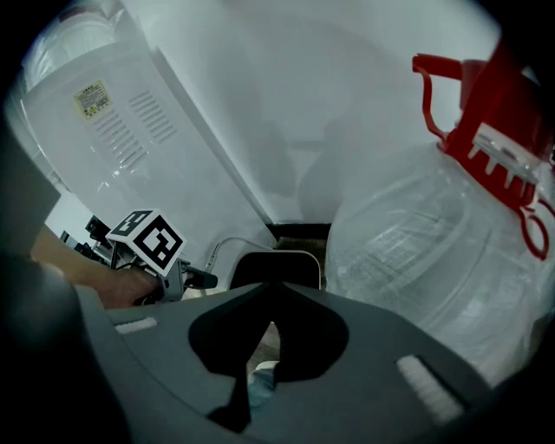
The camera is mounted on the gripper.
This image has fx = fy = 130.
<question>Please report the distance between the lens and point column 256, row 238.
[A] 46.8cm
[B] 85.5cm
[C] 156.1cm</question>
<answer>A</answer>
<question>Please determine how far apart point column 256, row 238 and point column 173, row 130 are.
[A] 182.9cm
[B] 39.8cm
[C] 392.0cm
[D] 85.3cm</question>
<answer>B</answer>
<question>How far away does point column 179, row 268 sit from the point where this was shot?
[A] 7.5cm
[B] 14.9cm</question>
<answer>B</answer>
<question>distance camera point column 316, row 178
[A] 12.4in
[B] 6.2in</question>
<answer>A</answer>
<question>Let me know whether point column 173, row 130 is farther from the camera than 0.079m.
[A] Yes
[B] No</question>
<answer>A</answer>
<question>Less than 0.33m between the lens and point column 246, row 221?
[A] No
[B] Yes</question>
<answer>A</answer>
